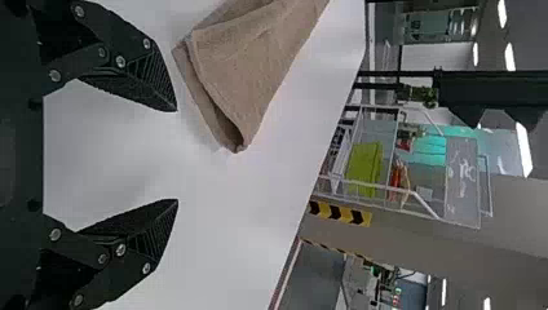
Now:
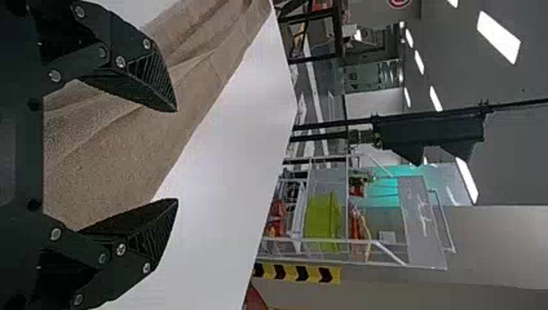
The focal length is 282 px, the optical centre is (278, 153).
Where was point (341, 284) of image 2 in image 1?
[371, 228]
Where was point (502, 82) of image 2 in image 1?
out of view
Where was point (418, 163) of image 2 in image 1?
[473, 126]
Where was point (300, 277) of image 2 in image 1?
[333, 215]
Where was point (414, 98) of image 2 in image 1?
[483, 55]
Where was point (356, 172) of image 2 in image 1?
[406, 125]
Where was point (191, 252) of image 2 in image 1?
[281, 158]
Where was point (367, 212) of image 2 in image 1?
[410, 167]
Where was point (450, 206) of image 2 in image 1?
[498, 173]
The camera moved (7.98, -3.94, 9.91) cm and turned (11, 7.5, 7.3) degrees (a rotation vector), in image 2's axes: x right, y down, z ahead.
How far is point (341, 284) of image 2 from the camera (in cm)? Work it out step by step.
Match in image 1: (371, 228)
Lens distortion: small
With the camera's turn undone = (371, 228) rotated by (-11, -7.5, -7.3) degrees = (349, 275)
Parallax in y = 275 - 284 = -9 px, too small to triangulate
Depth by eye ~ 221.0 cm
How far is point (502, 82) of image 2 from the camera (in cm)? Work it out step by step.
Match in image 1: out of view, so can't triangulate
Depth by eye ~ 387.1 cm
